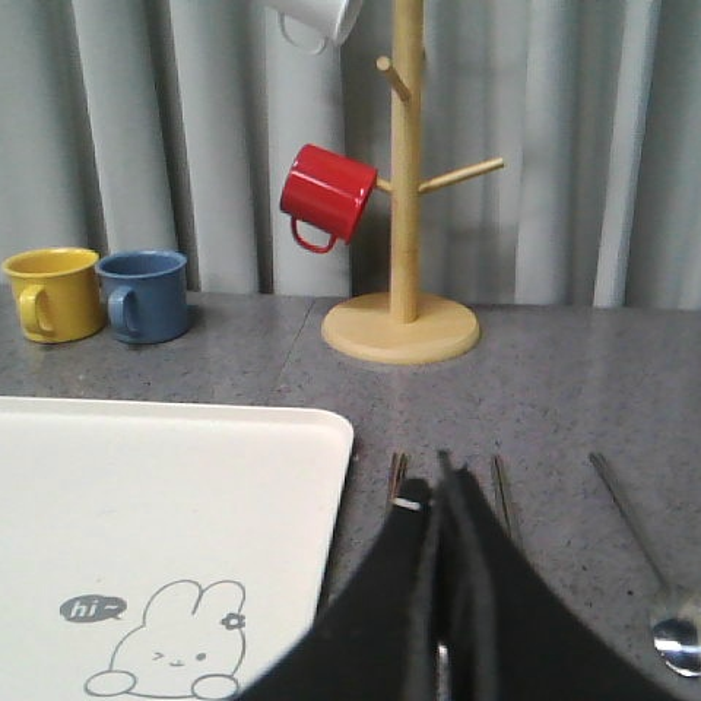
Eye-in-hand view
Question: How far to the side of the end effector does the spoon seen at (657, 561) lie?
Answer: 12.4 centimeters right

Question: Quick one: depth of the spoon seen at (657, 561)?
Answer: ~40.5 centimeters

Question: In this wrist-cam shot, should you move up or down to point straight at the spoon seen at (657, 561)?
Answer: Down

